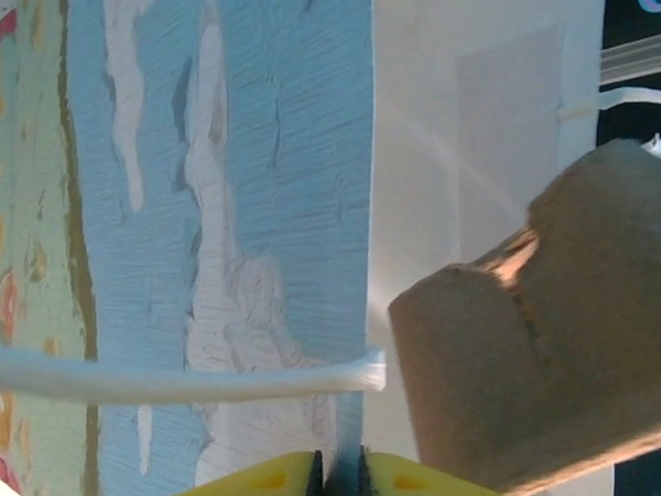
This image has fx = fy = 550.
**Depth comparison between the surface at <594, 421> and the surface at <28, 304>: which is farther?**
the surface at <28, 304>

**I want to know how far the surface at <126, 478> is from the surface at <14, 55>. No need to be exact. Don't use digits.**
eighteen centimetres

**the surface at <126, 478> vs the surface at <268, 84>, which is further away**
the surface at <126, 478>

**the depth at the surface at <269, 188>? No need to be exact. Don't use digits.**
eleven centimetres

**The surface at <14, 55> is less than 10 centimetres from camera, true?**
no

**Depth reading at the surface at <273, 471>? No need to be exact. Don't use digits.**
eight centimetres

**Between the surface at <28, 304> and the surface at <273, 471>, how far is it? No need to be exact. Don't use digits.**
seventeen centimetres

